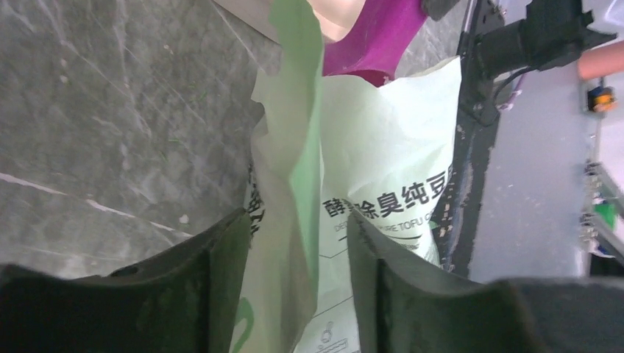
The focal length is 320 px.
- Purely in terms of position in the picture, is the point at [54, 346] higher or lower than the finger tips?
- lower
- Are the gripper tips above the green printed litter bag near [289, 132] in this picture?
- no
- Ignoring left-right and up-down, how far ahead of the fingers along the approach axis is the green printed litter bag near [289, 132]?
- approximately 1.0 centimeters
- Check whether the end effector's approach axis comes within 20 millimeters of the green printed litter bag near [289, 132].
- no
